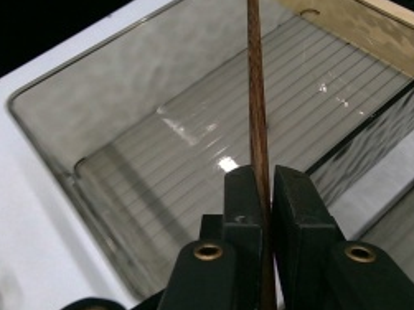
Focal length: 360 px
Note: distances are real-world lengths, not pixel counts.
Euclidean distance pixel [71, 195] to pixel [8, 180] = 136 mm.
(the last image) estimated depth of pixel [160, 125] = 283 mm.
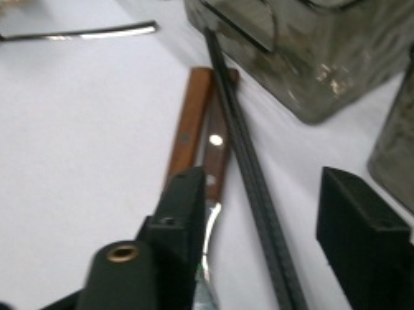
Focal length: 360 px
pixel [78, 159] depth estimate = 223 mm.
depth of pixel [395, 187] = 170 mm.
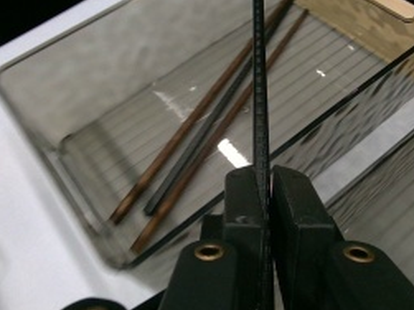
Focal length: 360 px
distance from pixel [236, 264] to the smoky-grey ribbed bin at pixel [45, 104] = 230 mm.
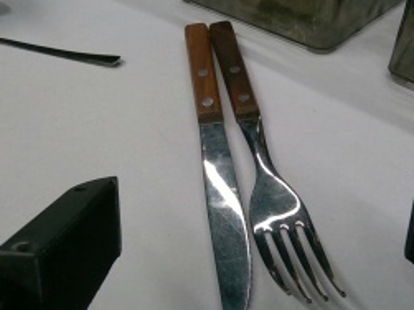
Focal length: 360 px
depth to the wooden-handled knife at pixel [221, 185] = 159 mm.
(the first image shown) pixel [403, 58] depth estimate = 274 mm.
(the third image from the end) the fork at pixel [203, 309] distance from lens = 156 mm.
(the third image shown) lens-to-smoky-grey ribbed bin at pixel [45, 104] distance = 255 mm.
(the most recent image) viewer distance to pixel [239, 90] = 195 mm.
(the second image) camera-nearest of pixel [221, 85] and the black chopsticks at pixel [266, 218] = The black chopsticks at pixel [266, 218].
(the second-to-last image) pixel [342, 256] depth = 65 mm.
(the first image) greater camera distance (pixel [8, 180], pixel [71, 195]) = Pixel [8, 180].
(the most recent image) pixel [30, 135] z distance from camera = 207 mm.
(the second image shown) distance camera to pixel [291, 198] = 184 mm.
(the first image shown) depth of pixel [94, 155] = 278 mm.
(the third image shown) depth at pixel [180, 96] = 290 mm.
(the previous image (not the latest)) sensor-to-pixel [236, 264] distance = 65 mm.
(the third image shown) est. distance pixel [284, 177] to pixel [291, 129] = 174 mm.
